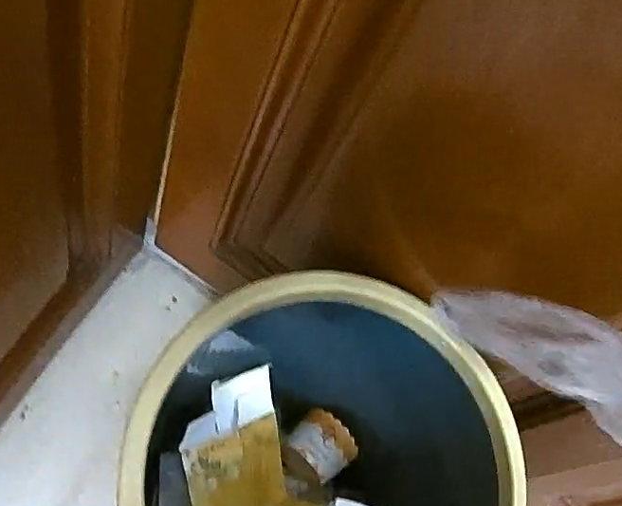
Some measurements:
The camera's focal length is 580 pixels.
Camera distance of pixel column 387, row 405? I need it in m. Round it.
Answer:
Approximately 0.40 m.
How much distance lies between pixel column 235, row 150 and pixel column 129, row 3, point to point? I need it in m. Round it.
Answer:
Approximately 0.14 m.
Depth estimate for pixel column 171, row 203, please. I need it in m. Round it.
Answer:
Approximately 0.43 m.
